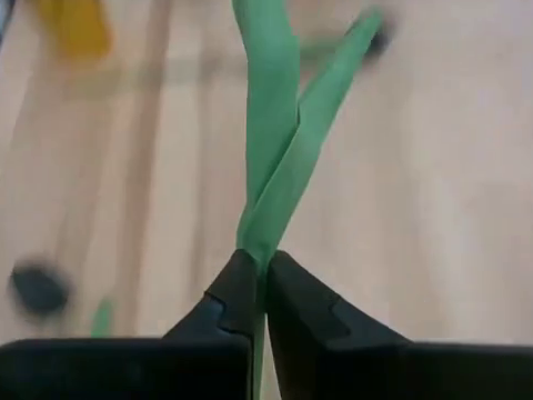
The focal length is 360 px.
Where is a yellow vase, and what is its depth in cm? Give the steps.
Pixel: (71, 17)
Opposite edges: (48, 30), (109, 30)
Size in the image = 109 - 48 = 61 px
True size ~ 5.7 cm
Distance from the camera = focal length * true size / size in the image = 360 * 5.7 / 61 = 33.6 cm
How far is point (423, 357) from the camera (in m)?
0.04
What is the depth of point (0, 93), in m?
0.36
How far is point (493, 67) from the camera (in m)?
0.37
